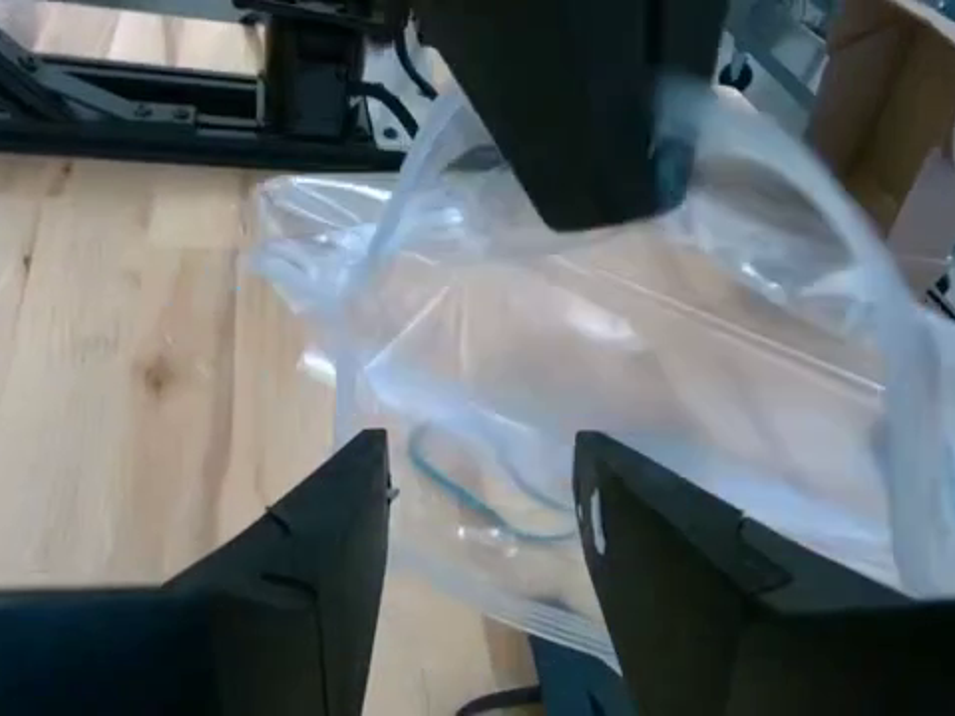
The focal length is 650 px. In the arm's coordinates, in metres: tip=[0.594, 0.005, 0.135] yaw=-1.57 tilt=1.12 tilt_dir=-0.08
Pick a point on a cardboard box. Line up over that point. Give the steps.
Cardboard box: pixel (924, 112)
Where the gripper would land: (493, 465)
Gap right in the image ≈ 0.245 m
Gap up in the image ≈ 0.250 m
Image right, in the arm's axes = (cos(yaw), sin(yaw)) = (cos(-1.57), sin(-1.57)) = (0.001, -1.000)
Image up, in the arm's axes = (-sin(yaw), cos(yaw)) = (1.000, 0.001)
Move = gap right × image right + gap up × image up = 0.245 × (0.001, -1.000) + 0.250 × (1.000, 0.001) = (0.250, -0.245) m
Target = tip + move = (0.594, 0.005) + (0.250, -0.245) = (0.844, -0.240) m
Length of the move = √(0.250² + (-0.245)²) = 0.350 m
Lined up already (within 0.02 m)? 0.350 ≥ 0.02, so no
